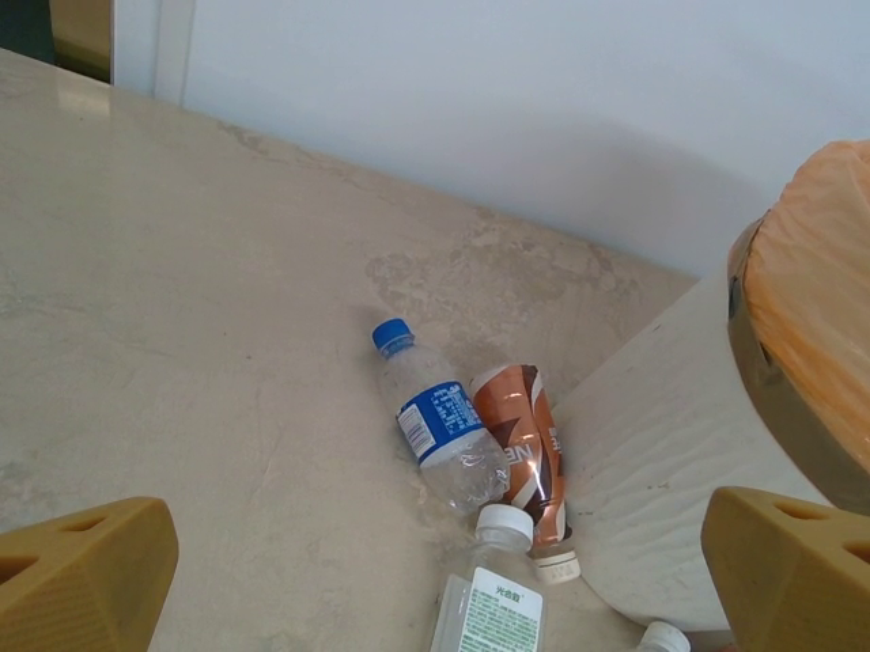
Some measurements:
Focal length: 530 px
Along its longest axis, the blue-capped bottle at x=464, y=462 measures 0.156 metres.
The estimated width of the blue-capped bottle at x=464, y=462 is 0.054 metres.
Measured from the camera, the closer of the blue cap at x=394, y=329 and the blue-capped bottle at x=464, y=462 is the blue-capped bottle.
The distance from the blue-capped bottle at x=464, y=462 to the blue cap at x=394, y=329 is 0.120 metres.
